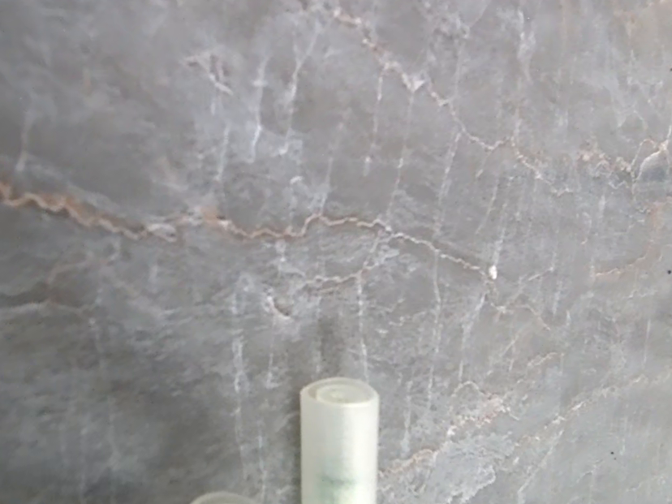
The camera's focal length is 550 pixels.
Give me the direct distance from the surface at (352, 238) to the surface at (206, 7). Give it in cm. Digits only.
5.2
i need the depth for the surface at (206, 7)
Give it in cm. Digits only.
8.8
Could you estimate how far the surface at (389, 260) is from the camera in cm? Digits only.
13.0
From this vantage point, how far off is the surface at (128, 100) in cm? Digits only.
7.8
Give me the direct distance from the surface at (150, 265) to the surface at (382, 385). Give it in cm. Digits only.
7.0
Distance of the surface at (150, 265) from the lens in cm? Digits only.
8.3
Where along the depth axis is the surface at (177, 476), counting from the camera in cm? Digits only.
8.9
